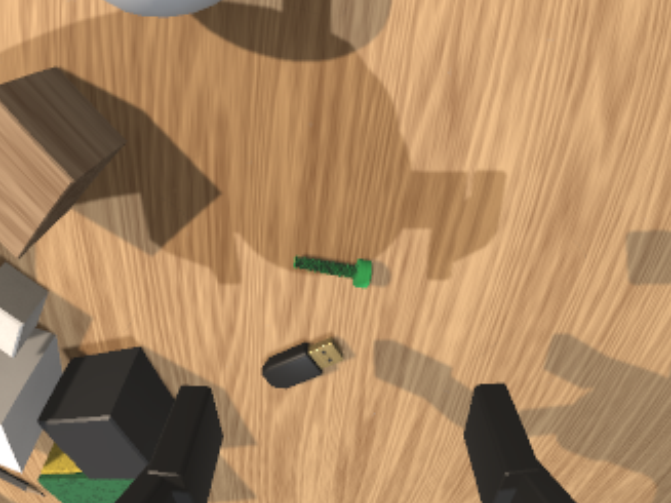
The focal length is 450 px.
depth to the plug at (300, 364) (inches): 7.8
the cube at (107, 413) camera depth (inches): 6.5
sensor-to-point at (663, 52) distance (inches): 5.3
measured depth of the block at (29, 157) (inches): 4.5
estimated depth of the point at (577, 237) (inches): 7.0
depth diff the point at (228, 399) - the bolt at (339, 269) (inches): 1.9
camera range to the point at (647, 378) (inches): 8.9
